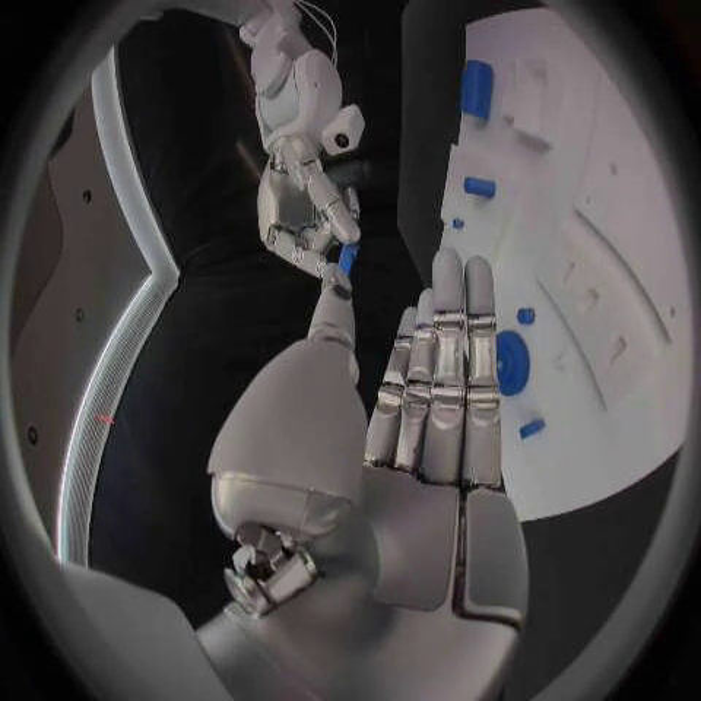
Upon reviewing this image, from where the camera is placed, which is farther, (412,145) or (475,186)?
(412,145)

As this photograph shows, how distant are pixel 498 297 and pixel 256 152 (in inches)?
52.88

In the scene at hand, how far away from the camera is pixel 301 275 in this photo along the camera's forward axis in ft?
3.987

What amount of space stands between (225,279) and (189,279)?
51.9cm

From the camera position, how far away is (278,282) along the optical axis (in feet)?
3.933

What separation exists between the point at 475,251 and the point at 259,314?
1085 mm

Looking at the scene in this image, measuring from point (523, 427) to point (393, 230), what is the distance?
4.382ft

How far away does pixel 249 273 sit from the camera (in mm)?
1291

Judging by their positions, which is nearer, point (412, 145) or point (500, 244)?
point (500, 244)

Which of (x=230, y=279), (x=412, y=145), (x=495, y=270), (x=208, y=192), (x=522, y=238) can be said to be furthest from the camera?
(x=230, y=279)

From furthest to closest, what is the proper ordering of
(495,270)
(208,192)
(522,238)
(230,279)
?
(230,279) > (208,192) > (495,270) > (522,238)

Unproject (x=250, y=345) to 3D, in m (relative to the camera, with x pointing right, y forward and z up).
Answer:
(-0.528, 0.935, 0.025)

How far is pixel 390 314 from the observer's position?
0.977 m

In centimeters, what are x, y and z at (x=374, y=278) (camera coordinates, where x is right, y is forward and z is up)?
(12.7, 114.1, 34.9)

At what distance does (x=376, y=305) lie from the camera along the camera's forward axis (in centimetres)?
102.0

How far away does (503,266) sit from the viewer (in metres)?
0.184

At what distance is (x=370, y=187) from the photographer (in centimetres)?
103.8

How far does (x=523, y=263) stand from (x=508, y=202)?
0.058 m

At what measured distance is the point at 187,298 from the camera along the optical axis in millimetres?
1223

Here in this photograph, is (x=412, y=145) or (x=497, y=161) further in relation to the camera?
(x=412, y=145)

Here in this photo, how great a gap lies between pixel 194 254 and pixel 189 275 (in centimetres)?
24.0

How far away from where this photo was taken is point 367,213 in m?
1.188

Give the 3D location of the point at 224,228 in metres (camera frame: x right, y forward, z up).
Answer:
(-0.957, 1.174, 0.730)
